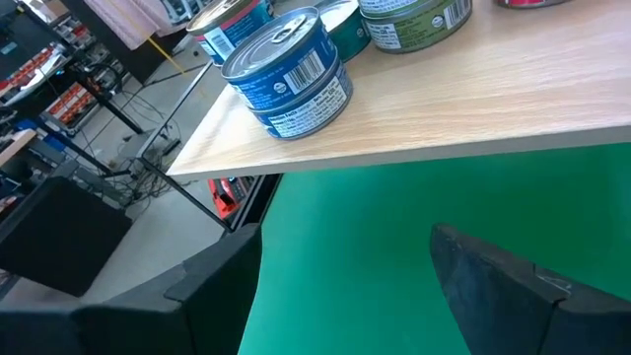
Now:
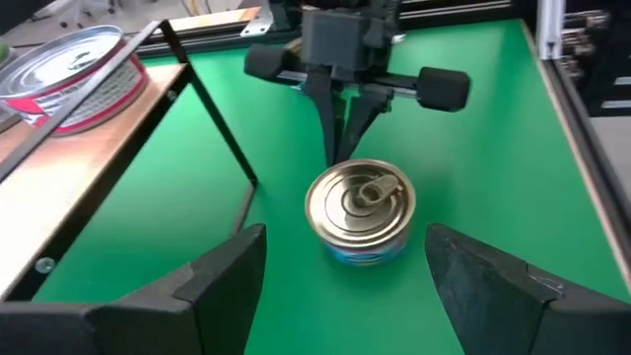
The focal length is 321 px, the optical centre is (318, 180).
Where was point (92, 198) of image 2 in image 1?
out of view
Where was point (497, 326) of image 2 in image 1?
on the gripper
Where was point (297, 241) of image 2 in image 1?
out of view
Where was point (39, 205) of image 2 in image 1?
out of view
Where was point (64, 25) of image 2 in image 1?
[196, 54]
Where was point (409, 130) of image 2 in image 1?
out of view
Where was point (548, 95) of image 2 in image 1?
out of view
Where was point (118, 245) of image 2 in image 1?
[476, 160]
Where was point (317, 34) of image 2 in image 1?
out of view
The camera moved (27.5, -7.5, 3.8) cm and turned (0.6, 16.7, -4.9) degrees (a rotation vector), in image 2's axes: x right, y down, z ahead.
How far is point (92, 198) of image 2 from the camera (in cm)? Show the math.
Same point in image 1: out of view, so can't triangulate
Depth: about 17.0 cm
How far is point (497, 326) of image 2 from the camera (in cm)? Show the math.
Same point in image 1: it moves with the camera, so can't triangulate
Depth: about 7.1 cm
